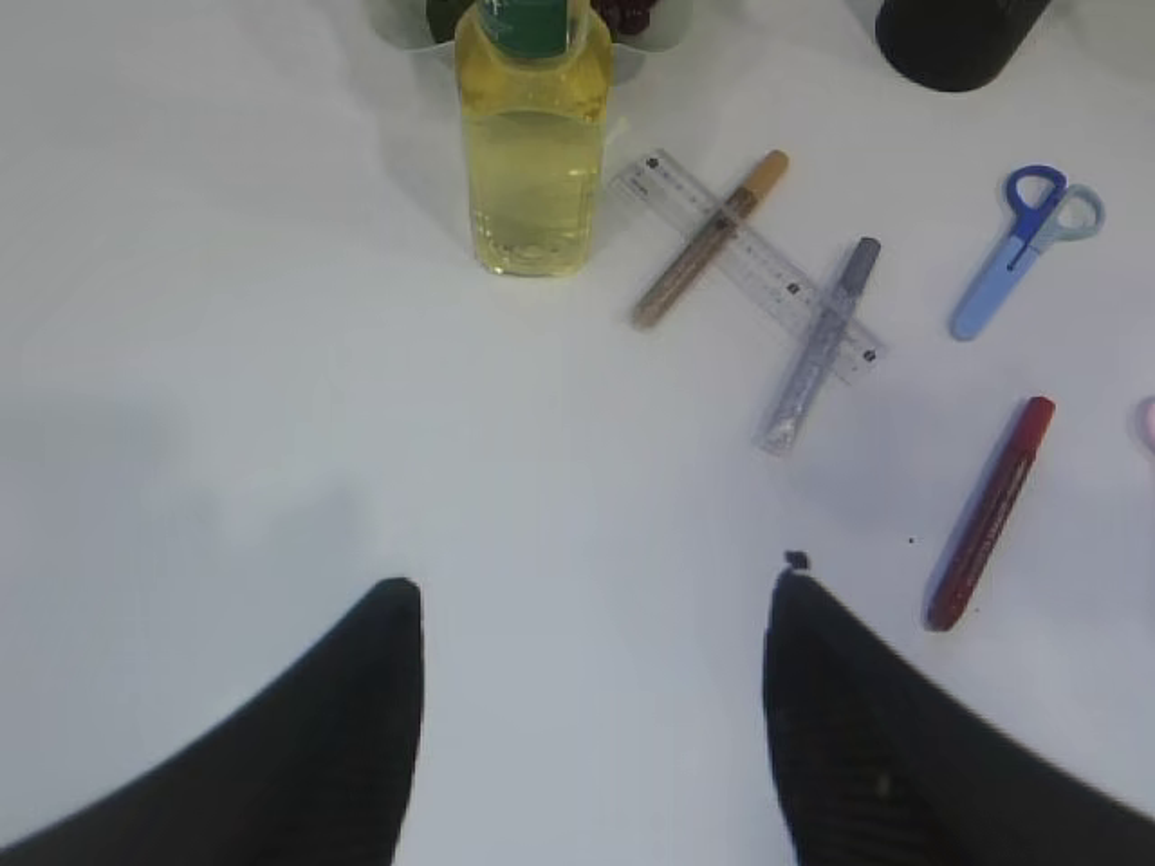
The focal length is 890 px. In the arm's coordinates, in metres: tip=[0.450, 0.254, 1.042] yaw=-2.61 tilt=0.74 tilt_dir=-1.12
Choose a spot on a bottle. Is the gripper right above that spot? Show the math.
Bottle: pixel (535, 58)
Spot straight below the gripper: (537, 711)
Gap right in the image ≈ -0.009 m
Gap up in the image ≈ 0.219 m
Image right, in the arm's axes = (cos(yaw), sin(yaw)) = (cos(-2.61), sin(-2.61)) = (-0.862, -0.507)
Image up, in the arm's axes = (-sin(yaw), cos(yaw)) = (0.507, -0.862)
Move = gap right * image right + gap up * image up = -0.009 * (-0.862, -0.507) + 0.219 * (0.507, -0.862) = (0.119, -0.184) m
Target = tip + move = (0.450, 0.254) + (0.119, -0.184) = (0.569, 0.070) m
Distance to move = sqrt(0.119^2 + (-0.184)^2) = 0.219 m
Lined up (within 0.02 m)? 0.219 >= 0.02, so no
